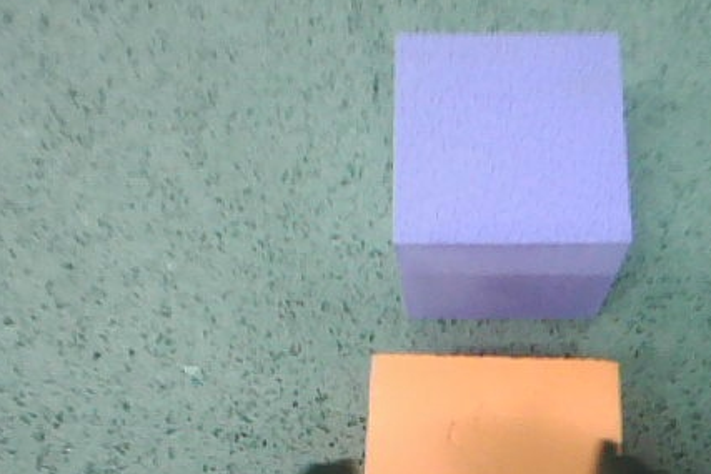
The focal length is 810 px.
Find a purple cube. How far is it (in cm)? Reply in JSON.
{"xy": [512, 160], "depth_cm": 21.2}
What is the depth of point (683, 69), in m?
0.29
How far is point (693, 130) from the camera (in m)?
0.28
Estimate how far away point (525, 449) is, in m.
0.19
